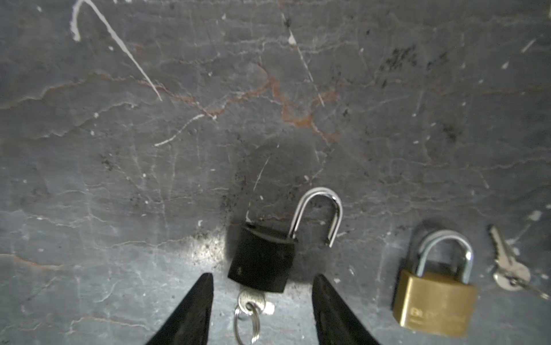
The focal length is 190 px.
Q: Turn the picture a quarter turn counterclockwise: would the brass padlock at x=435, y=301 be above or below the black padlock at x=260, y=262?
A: Above.
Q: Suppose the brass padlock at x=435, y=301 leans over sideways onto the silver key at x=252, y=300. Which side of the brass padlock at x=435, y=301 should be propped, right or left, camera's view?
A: Left.
